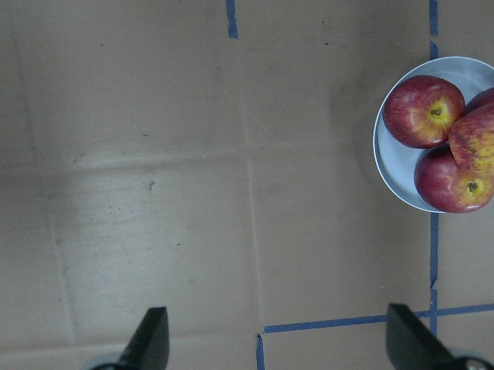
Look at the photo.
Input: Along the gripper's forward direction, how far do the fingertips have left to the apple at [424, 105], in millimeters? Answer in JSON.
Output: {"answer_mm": 215}
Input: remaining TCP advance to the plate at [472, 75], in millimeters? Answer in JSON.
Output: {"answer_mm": 277}
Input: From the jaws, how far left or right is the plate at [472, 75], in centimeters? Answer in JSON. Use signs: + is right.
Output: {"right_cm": 25.4}
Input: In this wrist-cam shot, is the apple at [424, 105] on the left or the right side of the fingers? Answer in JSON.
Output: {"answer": "right"}
